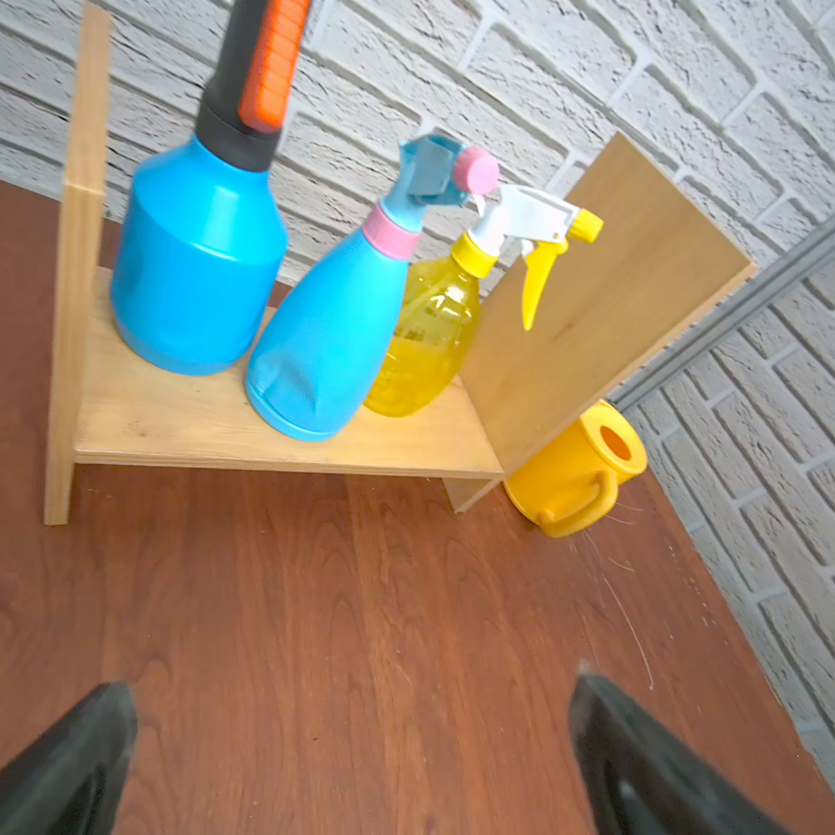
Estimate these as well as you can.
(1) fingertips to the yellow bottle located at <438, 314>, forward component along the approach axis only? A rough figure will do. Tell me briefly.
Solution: 272 mm ahead.
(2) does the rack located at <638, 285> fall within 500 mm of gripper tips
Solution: Yes
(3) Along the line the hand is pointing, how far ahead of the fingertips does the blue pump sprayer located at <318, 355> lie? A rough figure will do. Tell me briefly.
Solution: 212 mm from the fingertips.
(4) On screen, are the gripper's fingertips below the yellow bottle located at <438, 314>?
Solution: Yes.
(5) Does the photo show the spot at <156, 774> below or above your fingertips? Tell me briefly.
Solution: In the photo, the spot at <156, 774> is below the fingertips.
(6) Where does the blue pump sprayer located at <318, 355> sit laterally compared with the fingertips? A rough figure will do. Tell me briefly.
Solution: Probably 23 mm to the left.
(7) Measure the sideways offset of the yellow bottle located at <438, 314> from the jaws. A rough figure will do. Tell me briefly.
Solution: Around 59 mm to the right.
